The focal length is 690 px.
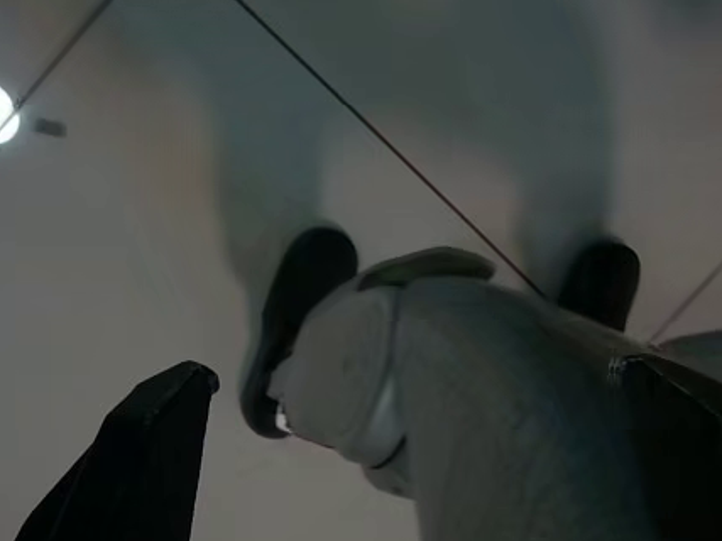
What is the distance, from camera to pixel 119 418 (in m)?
0.086

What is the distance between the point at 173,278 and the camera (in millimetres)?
592

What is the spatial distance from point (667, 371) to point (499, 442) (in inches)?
1.93

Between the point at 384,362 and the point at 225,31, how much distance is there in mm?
400

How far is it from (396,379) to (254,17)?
1.367ft

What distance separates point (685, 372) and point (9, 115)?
56.7cm

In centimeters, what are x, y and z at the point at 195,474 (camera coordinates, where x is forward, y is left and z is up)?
(10.2, 2.5, -3.1)

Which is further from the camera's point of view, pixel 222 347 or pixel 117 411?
pixel 222 347

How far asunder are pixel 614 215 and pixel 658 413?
587mm

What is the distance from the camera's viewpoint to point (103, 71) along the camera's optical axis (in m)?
0.550

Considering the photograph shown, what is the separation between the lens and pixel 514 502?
0.418 feet

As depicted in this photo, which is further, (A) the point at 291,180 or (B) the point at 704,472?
(A) the point at 291,180

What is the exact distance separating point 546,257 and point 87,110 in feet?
1.389

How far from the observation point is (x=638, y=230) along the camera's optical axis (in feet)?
2.151

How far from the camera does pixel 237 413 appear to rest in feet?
2.026

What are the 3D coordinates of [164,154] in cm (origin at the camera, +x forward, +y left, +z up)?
(57.0, 16.2, 9.6)

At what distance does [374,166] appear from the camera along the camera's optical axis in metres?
0.599

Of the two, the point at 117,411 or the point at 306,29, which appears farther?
the point at 306,29

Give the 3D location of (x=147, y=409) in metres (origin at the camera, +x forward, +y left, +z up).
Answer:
(0.087, 0.027, -0.018)

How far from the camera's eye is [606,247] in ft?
2.095

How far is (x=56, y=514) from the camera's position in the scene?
0.241 feet
